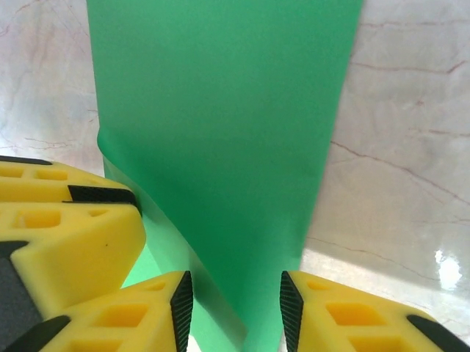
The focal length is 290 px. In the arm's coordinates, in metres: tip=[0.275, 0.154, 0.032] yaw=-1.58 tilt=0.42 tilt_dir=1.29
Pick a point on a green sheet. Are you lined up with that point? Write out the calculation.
Green sheet: pixel (217, 91)
Going straight down, the gripper lands at: (259, 247)
Error right in the image ≈ -0.016 m
Error up in the image ≈ 0.059 m
Image right, in the arm's axes = (cos(yaw), sin(yaw)) = (cos(-1.58), sin(-1.58)) = (-0.009, -1.000)
Image up, in the arm's axes = (-sin(yaw), cos(yaw)) = (1.000, -0.009)
Move = error right · image right + error up · image up = -0.016 · (-0.009, -1.000) + 0.059 · (1.000, -0.009) = (0.059, 0.015) m
New position = tip + move = (0.275, 0.154) + (0.059, 0.015) = (0.334, 0.169) m
Length of the move = √(0.059² + 0.015²) = 0.061 m
Lined up (within 0.02 m)? 0.061 ≥ 0.02, so no
